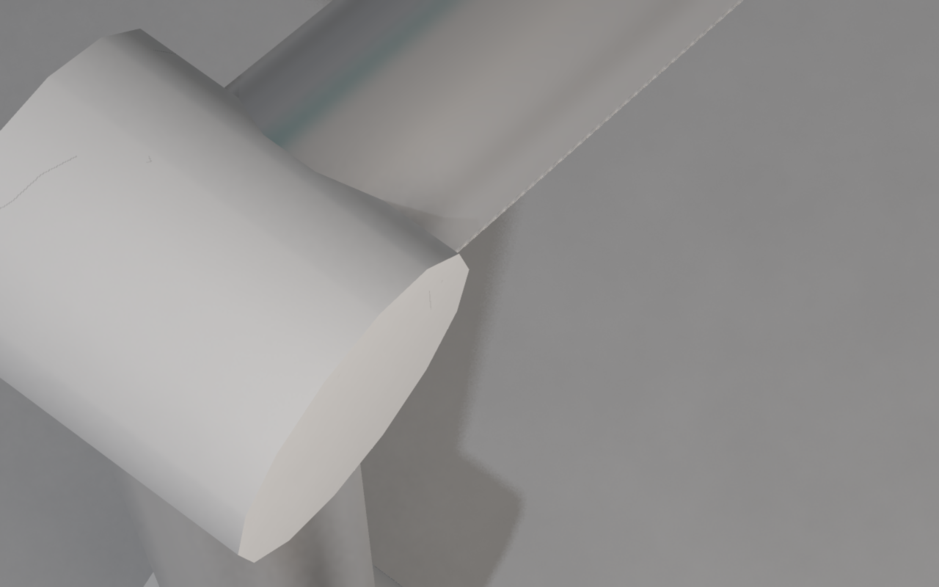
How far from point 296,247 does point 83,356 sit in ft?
0.193

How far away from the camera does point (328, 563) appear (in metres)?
0.927

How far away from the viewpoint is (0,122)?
4.763ft

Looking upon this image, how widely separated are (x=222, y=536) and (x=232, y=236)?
0.076m

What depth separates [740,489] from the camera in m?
1.393

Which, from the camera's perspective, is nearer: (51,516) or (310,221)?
(310,221)

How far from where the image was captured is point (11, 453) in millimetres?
1391

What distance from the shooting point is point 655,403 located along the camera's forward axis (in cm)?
140.8

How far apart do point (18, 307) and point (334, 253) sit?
0.260ft

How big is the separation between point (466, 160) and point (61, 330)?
0.378 feet

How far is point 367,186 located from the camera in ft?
2.461

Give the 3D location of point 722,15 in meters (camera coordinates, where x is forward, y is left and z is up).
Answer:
(0.839, -0.071, 0.078)

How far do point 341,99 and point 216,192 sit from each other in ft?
0.162

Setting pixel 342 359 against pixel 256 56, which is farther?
pixel 256 56

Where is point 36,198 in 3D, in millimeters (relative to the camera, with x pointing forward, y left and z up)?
(725, 105, 23)

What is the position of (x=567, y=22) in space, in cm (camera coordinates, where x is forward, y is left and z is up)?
(78.3, -2.6, 7.1)

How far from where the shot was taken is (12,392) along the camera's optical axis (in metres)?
1.402

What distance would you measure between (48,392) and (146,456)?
0.031m

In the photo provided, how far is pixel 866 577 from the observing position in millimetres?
1380

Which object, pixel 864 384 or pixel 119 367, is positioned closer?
pixel 119 367

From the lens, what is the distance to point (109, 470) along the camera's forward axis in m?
1.389
